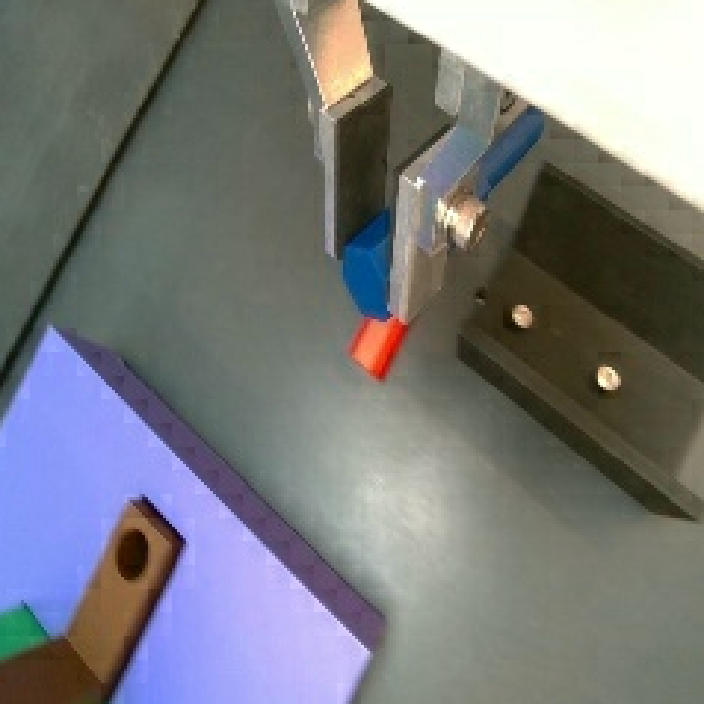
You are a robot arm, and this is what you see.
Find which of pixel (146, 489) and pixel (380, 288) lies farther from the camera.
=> pixel (146, 489)
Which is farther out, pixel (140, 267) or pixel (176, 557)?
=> pixel (140, 267)
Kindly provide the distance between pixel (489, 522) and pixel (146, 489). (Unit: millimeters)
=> 188
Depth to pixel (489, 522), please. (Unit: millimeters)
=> 259
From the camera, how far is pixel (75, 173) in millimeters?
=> 334
